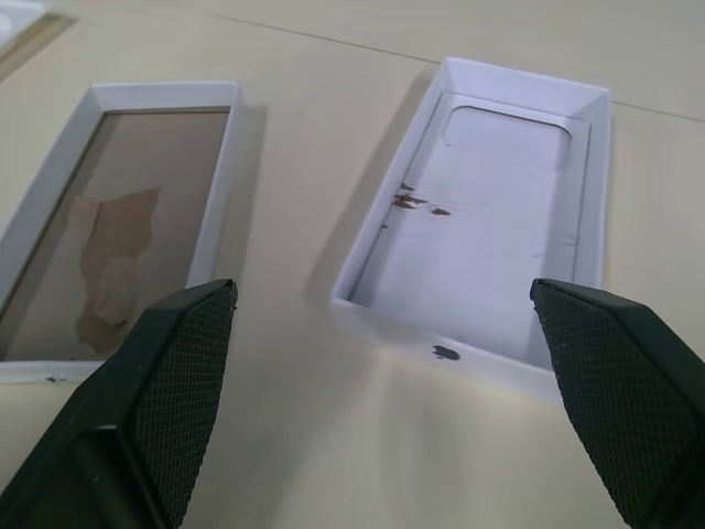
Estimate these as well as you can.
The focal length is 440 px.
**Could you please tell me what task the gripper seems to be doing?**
Possibly reaching for a white tray

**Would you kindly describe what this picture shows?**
Two dark, textured gripper fingers are above a cream-coloured surface holding a shallow white tray with dark marks and a white-rimmed rectangular item with a torn brown patch, with part of another pale object in the corner.

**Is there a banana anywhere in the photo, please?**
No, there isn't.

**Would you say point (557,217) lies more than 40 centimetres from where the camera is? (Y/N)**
N

